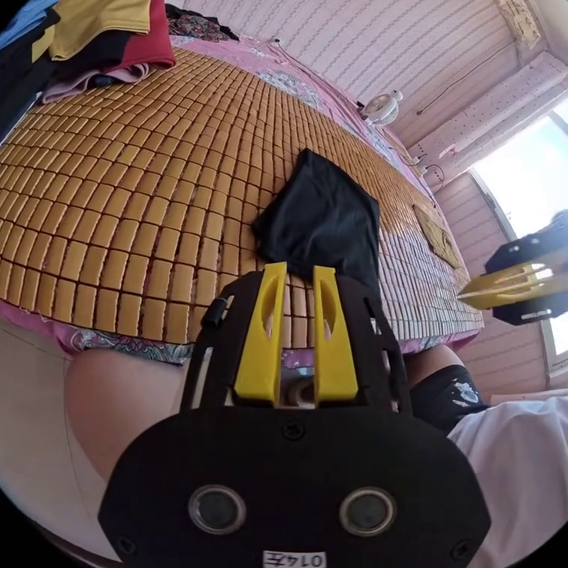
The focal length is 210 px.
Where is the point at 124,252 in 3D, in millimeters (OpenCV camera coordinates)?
(-184, -32, 203)

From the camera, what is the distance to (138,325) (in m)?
0.197

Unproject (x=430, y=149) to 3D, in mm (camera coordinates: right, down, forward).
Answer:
(1595, -1451, 1665)

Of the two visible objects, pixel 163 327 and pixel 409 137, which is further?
pixel 409 137

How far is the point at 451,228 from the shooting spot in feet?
5.428

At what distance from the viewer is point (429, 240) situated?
76.9cm

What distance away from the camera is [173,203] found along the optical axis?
0.830ft

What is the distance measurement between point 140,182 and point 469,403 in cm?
74.6

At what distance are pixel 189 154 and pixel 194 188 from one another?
3.08 inches

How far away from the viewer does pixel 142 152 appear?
0.806 feet

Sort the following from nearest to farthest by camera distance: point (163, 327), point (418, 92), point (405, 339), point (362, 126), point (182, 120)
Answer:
1. point (163, 327)
2. point (182, 120)
3. point (405, 339)
4. point (362, 126)
5. point (418, 92)

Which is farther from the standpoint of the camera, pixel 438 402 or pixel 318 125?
pixel 318 125

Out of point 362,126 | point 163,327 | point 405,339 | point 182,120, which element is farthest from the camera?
point 362,126

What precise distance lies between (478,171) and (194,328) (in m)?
2.603

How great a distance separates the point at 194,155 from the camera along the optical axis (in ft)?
0.969

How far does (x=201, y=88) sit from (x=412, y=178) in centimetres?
133.6

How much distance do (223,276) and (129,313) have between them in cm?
11.9

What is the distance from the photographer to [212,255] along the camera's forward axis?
10.22 inches

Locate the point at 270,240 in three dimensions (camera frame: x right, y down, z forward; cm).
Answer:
(-2.0, -6.2, 30.2)

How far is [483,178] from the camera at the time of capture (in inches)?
52.18

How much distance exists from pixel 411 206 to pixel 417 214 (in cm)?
5.4

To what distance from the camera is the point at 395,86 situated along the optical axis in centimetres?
131.2

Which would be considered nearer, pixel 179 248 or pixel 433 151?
pixel 179 248
